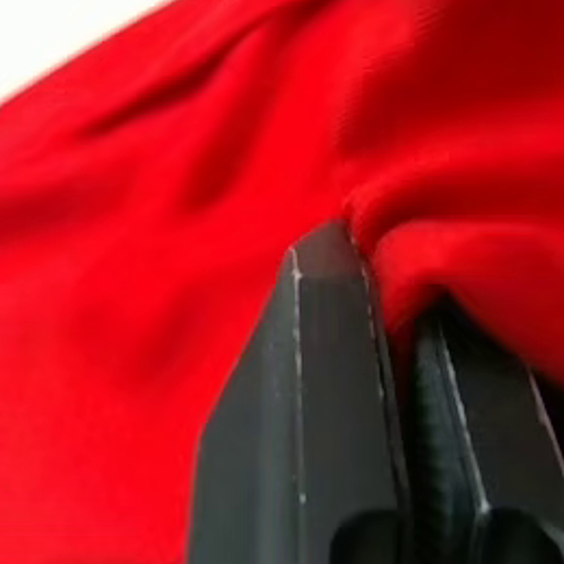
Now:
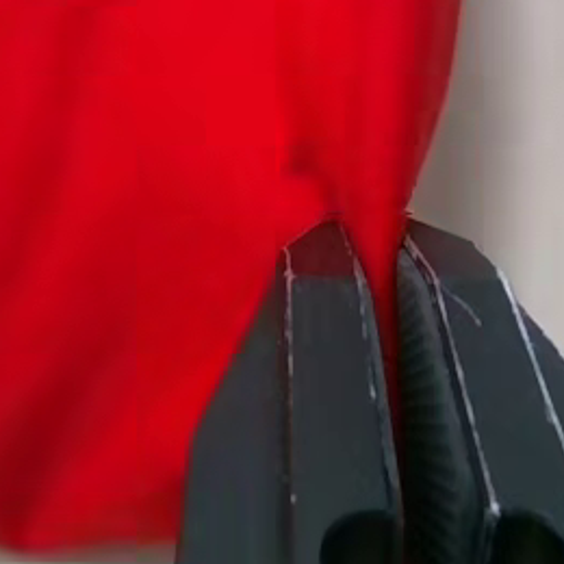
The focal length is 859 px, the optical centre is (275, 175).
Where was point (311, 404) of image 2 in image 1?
on the gripper
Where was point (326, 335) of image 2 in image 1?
on the gripper
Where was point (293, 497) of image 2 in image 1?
on the gripper
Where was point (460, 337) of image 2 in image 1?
on the gripper
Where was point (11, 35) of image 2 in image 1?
[258, 247]
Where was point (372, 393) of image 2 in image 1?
on the gripper
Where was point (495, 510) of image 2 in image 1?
on the gripper
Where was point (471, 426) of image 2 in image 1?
on the gripper
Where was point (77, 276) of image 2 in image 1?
hidden
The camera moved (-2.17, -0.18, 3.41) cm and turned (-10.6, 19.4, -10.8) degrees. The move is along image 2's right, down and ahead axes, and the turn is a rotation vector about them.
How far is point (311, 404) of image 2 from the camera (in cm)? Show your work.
Same point in image 1: it moves with the camera, so can't triangulate
Depth by eye ≈ 6.4 cm
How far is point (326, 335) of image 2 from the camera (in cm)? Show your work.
Same point in image 1: it moves with the camera, so can't triangulate
Depth by eye ≈ 6.9 cm
